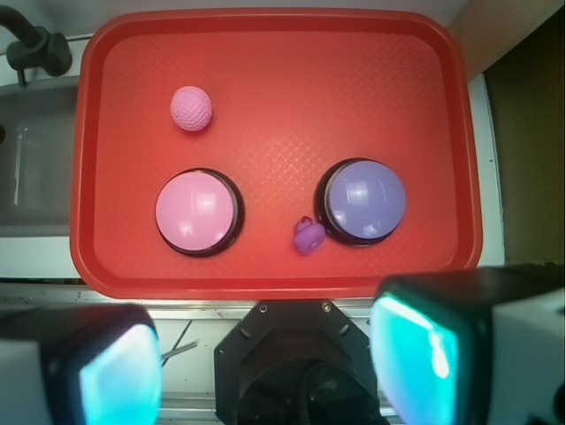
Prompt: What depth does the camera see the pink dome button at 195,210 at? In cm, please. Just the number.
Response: 25.7

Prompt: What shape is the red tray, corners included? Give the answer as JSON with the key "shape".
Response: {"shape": "rectangle with rounded corners"}

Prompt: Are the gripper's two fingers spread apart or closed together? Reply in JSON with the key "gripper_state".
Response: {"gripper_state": "spread apart"}

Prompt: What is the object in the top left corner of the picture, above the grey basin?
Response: It looks like a dark grey faucet.

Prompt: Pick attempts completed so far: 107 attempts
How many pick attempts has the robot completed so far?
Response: 107 attempts

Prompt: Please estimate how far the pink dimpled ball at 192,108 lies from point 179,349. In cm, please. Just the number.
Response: 23.6

